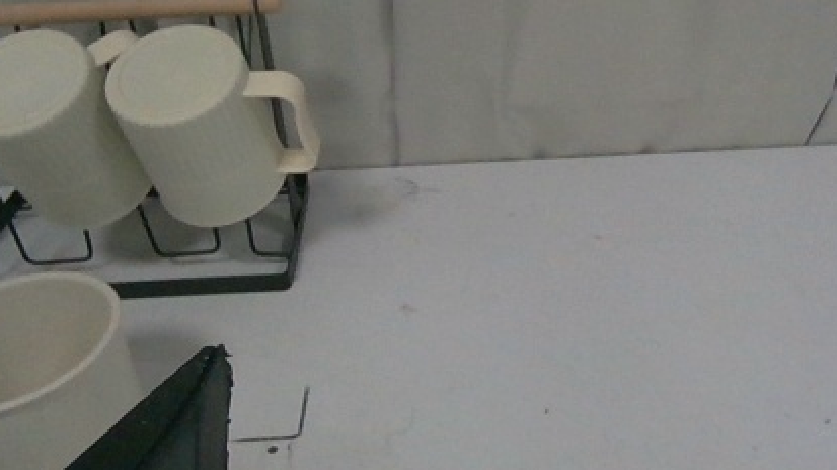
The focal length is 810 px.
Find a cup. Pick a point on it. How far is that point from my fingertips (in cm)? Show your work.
Where the fingertips would meet: at (525, 351), depth ≈ 10.0 cm
Cup: at (187, 100), depth ≈ 42.2 cm
Forward = object depth − fingertip depth = 42.2 − 10.0 = 32.2 cm
Right of the fingertips ≈ -15.1 cm
Down from the fingertips ≈ -5.9 cm
Total distance = √(forward² + right² + down²) = √(32.2² + (-15.1)² + (-5.9)²) = 36.1 cm
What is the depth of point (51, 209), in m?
0.47
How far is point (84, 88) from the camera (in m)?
0.43
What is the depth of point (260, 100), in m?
0.45
